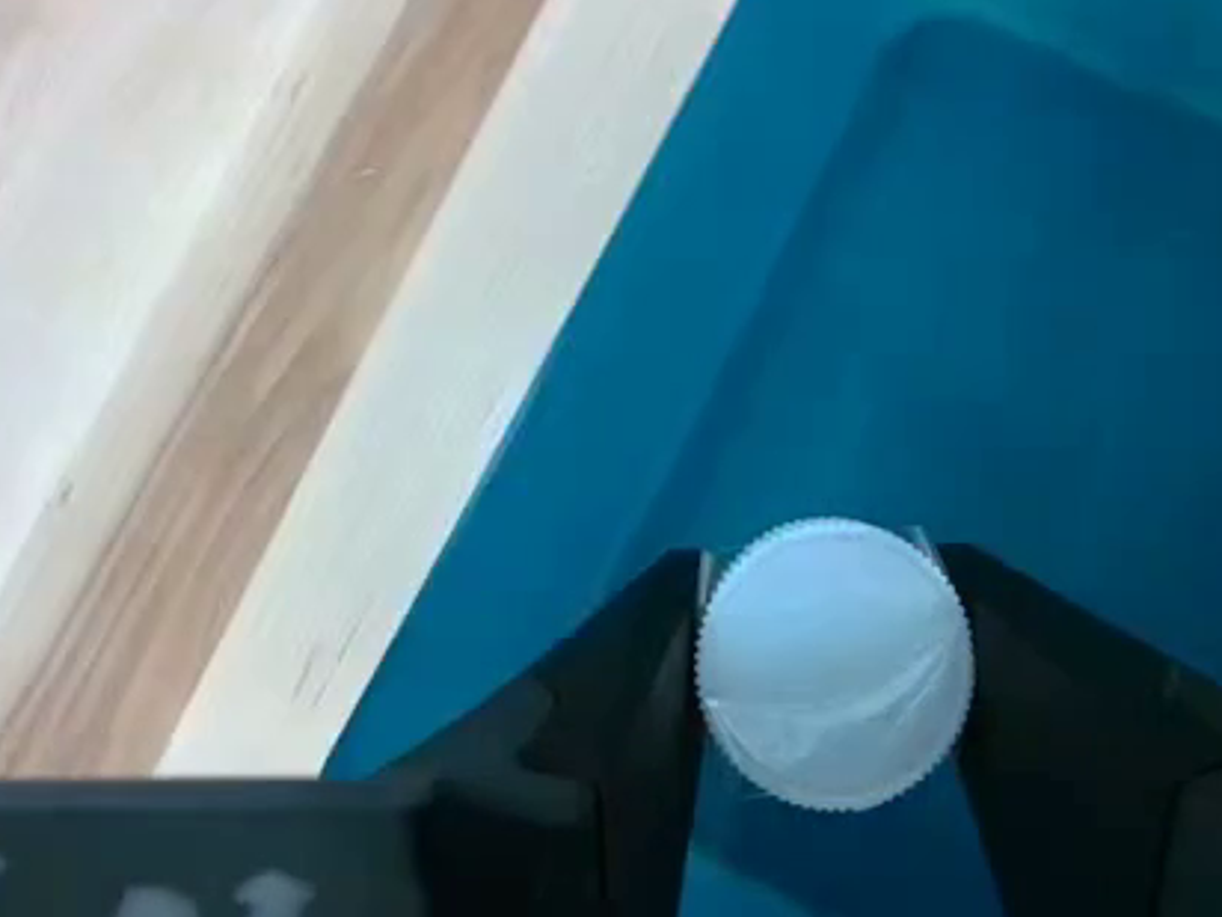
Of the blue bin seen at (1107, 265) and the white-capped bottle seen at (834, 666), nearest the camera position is the white-capped bottle.
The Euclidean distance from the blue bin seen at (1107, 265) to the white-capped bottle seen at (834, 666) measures 13 centimetres.
